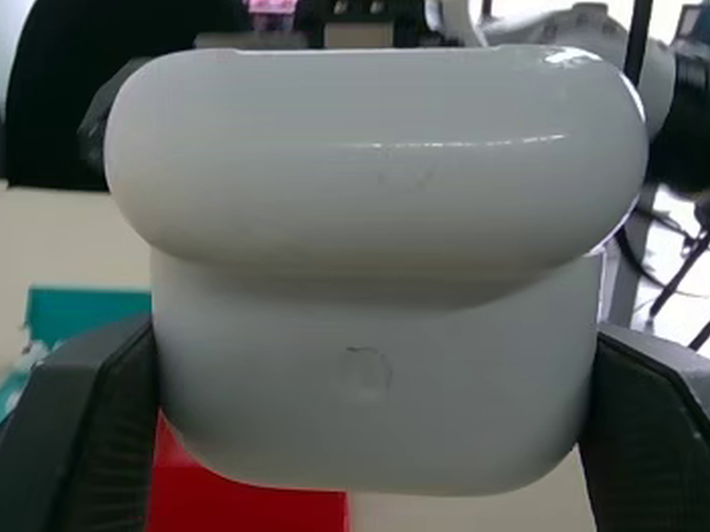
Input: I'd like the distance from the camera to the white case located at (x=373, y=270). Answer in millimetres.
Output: 81
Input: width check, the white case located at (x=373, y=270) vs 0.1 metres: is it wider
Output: no
